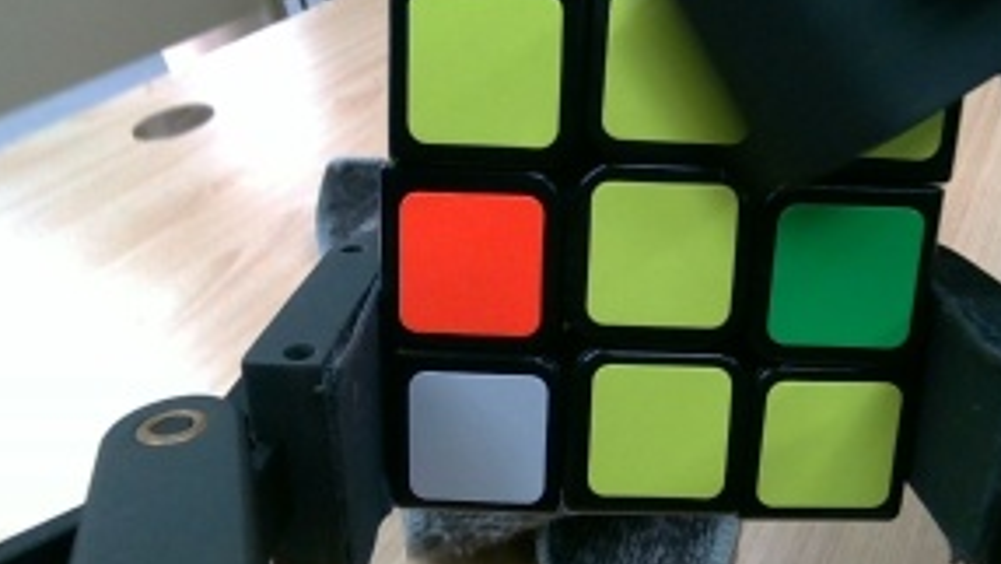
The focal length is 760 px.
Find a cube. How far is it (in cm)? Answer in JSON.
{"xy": [663, 253], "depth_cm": 8.0}
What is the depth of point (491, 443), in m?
0.087
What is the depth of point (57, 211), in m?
0.387
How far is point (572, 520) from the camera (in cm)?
19.6
